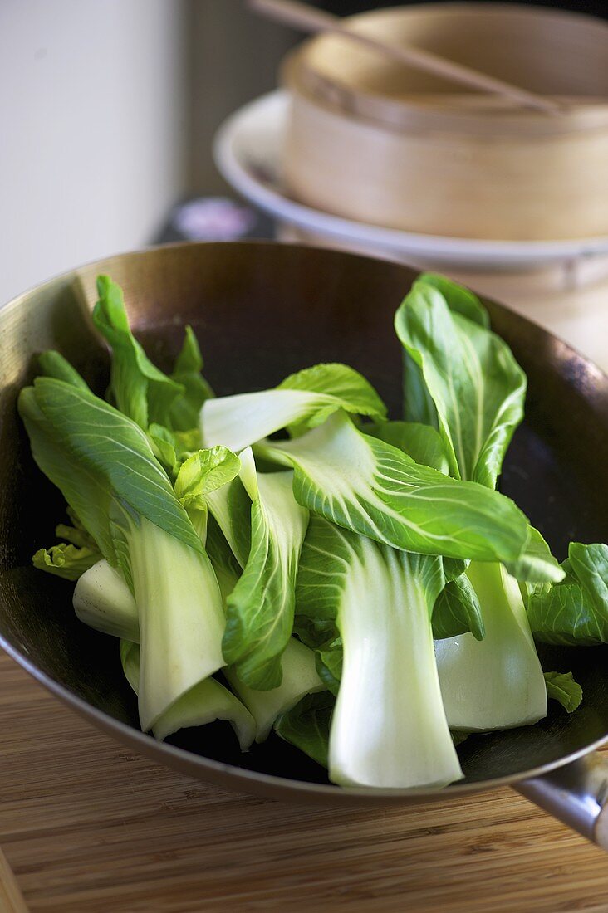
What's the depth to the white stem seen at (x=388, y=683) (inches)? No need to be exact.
Approx. 20 inches
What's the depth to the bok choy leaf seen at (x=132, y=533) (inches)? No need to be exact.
Approx. 22 inches
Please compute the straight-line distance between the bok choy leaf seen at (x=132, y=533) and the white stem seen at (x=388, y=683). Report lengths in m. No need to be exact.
Approx. 0.12 meters
